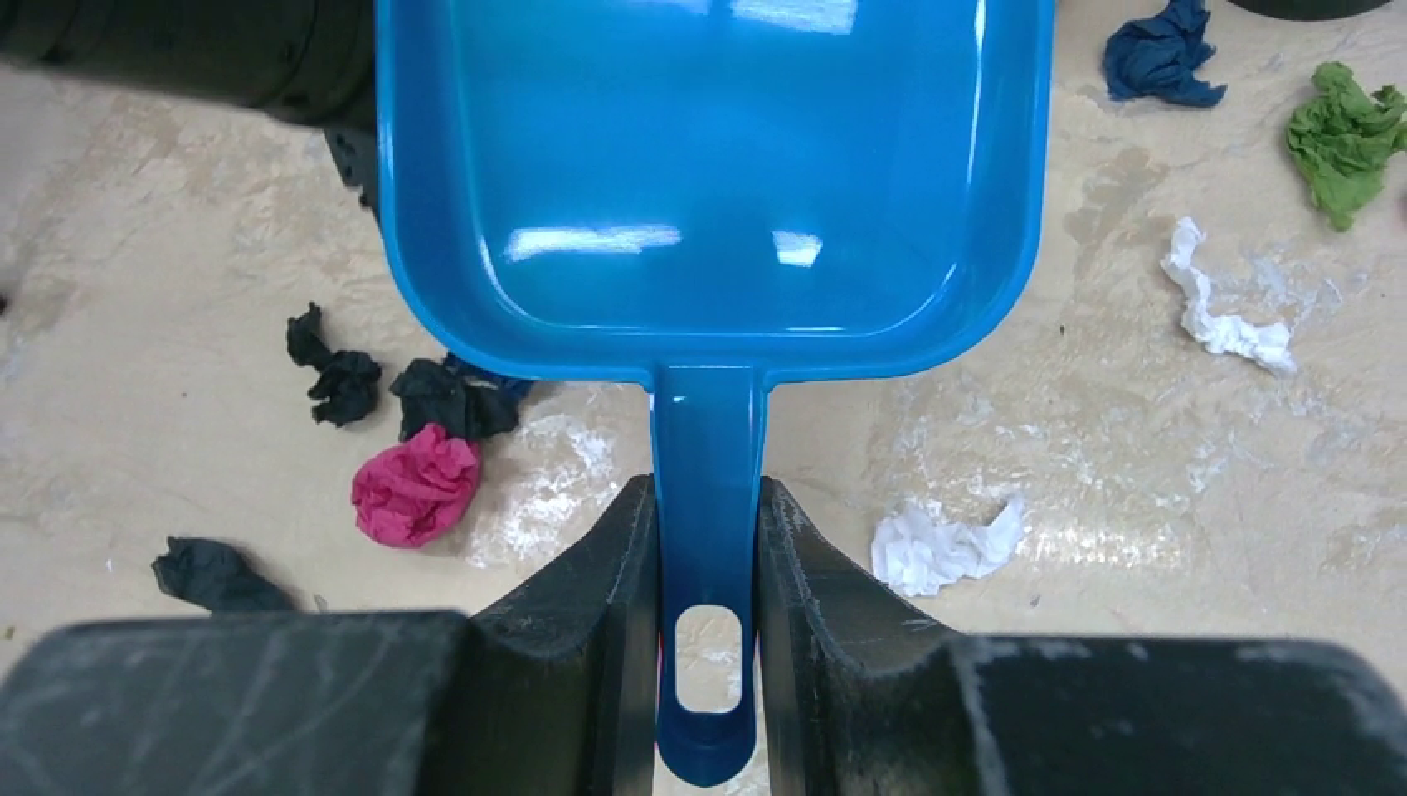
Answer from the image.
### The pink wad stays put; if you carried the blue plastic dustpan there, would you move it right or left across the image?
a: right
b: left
b

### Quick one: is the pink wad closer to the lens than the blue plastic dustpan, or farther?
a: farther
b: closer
a

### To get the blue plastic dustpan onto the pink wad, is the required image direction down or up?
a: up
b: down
b

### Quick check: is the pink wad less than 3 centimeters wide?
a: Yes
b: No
b

